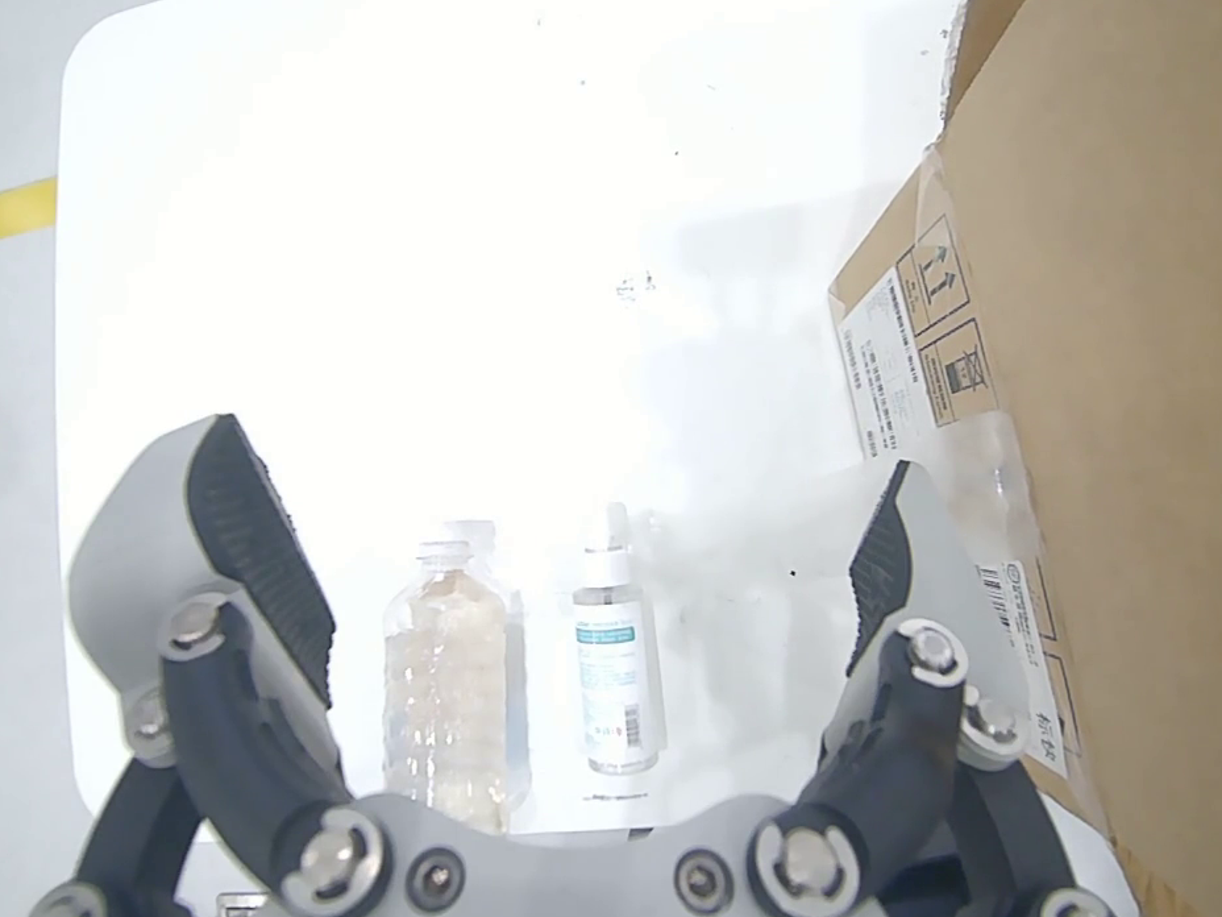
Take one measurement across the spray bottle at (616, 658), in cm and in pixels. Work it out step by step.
Physical span ≈ 13.9 cm
Opposite edges: (605, 511), (626, 777)
Span in pixels = √((626 − 605)² + (777 − 511)²) = 267 px
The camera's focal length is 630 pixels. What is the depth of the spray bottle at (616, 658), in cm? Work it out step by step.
Depth = focal length × physical span / span in pixels = 630 × 13.9 / 267 = 32.8 cm
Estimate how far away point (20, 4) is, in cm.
121.5
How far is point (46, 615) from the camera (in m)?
1.08
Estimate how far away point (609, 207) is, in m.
0.39
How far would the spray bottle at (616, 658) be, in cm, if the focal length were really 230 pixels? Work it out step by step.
Depth = focal length × physical span / span in pixels = 230 × 13.9 / 267 = 12.0 cm
